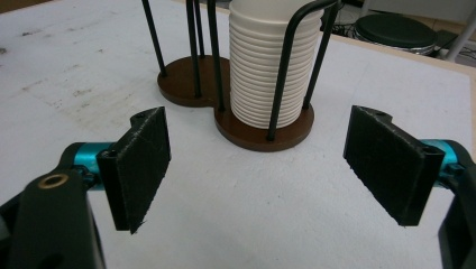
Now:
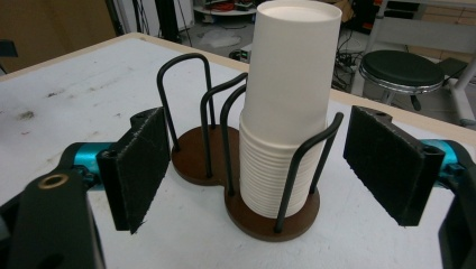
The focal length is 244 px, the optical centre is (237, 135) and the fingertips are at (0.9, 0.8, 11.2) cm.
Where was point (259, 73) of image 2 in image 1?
out of view
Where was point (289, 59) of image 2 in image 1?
out of view
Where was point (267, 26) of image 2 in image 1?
out of view
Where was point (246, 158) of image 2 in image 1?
[235, 52]
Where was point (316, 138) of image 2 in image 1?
[310, 5]
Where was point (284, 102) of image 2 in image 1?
out of view
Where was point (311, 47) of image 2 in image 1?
out of view
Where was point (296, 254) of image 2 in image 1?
[290, 162]
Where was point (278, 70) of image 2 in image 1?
out of view
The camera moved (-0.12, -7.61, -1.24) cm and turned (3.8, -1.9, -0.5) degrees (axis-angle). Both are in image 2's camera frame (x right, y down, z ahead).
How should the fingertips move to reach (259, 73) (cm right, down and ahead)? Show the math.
Match in image 1: out of view, so can't triangulate
Depth by eye ≈ 16.9 cm
Right of the camera = (x − centre x) × depth ÷ focal length = (259 − 237) × 16.9 ÷ 244 = 1.5 cm
Down from the camera = (y − centre y) × depth ÷ focal length = (73 − 135) × 16.9 ÷ 244 = -4.3 cm
Offset = (right, down, depth) − fingertips = (1.5, -4.3, 16.9) − (0.9, 0.8, 11.2) = (0.6, -5.1, 5.7) cm
Would the fingertips close on that exact spot? no
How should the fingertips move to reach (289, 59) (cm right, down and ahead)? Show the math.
Match in image 1: out of view, so can't triangulate
Depth by eye ≈ 15.0 cm
Right of the camera = (x − centre x) × depth ÷ focal length = (289 − 237) × 15.0 ÷ 244 = 3.2 cm
Down from the camera = (y − centre y) × depth ÷ focal length = (59 − 135) × 15.0 ÷ 244 = -4.7 cm
Offset = (right, down, depth) − fingertips = (3.2, -4.7, 15.0) − (0.9, 0.8, 11.2) = (2.3, -5.5, 3.8) cm
Would the fingertips close on that exact spot? no
